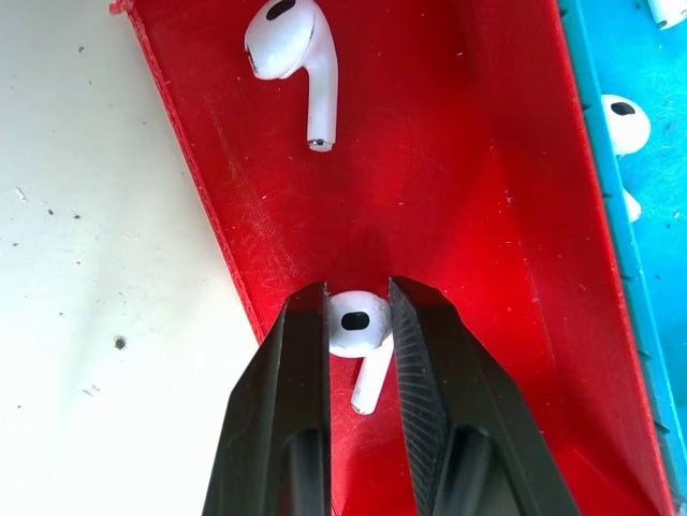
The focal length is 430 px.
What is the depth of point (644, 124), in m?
0.104
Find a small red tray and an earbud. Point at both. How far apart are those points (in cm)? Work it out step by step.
Small red tray: pixel (456, 185), depth ~ 11.4 cm
Earbud: pixel (359, 314), depth ~ 9.8 cm
Difference across the image ~ 4.2 cm
Depth difference = 11.4 - 9.8 = 1.6 cm
Distance = sqrt(difference across the image**2 + depth difference**2) = sqrt(4.2**2 + 1.6**2) = 4.5 cm
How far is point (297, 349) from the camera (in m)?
0.070
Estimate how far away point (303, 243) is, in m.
0.112
